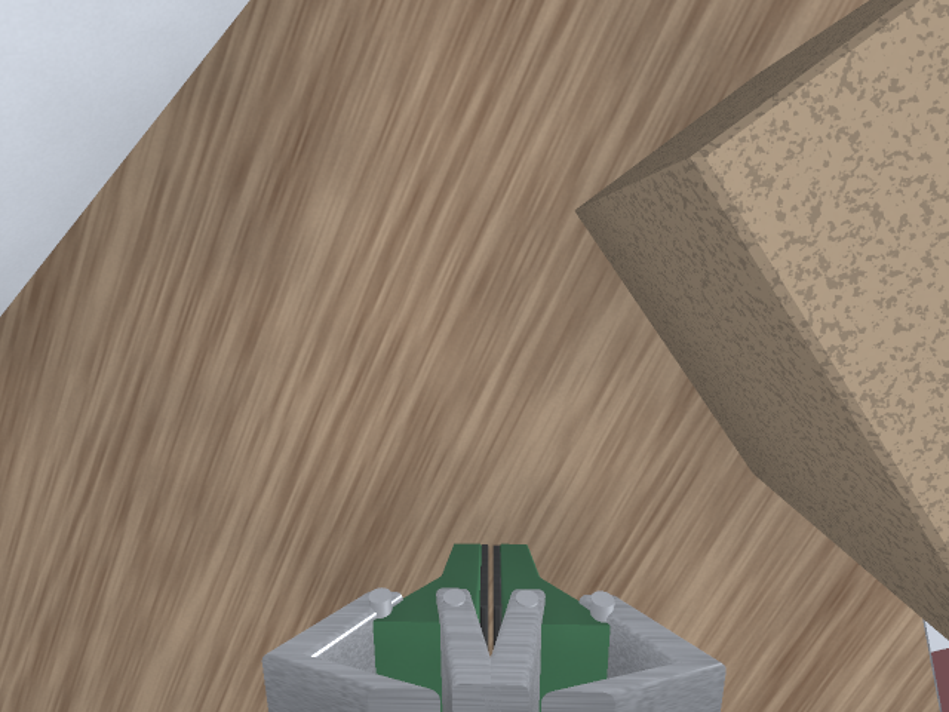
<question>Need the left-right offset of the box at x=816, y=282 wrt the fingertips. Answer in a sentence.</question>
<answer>Laterally, the box at x=816, y=282 lies away from the gripper tips by 3.1 cm right.</answer>
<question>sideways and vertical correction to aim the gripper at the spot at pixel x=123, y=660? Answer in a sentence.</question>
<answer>Pointing the fingers straight at the spot at pixel x=123, y=660 calls for a shift of 10.4 cm left and 3.3 cm down.</answer>
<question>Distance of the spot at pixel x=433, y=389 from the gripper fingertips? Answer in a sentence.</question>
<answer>From the end effector fingertips to the spot at pixel x=433, y=389 it is 5.1 cm.</answer>
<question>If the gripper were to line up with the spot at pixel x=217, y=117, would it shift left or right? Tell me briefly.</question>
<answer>The spot at pixel x=217, y=117 lies to the gripper's left.</answer>
